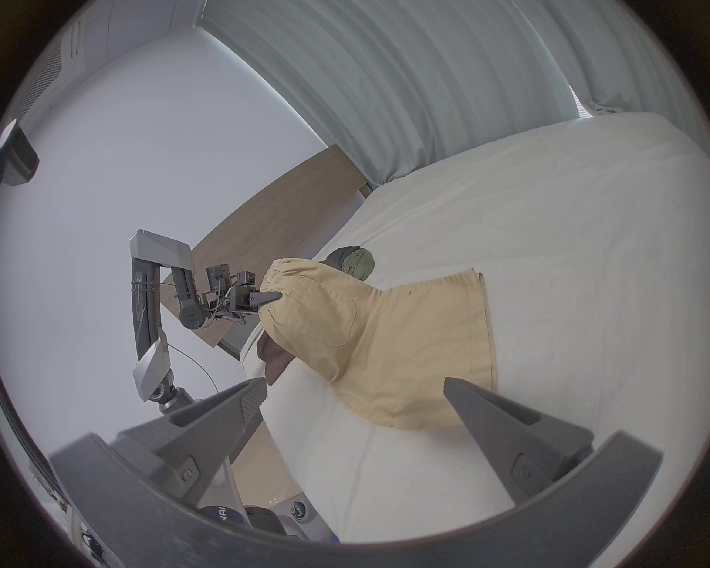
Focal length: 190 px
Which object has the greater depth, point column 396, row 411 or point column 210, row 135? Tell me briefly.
That's point column 210, row 135.
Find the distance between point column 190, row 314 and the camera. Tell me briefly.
Roughly 32.8 cm from the viewpoint.
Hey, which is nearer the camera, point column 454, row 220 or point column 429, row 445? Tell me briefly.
Point column 429, row 445, by the look of it.
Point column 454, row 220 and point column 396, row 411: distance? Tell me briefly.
My estimate is 46.1 cm.
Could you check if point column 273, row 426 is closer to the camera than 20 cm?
no
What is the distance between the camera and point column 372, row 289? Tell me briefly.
Looks like 40.1 cm.
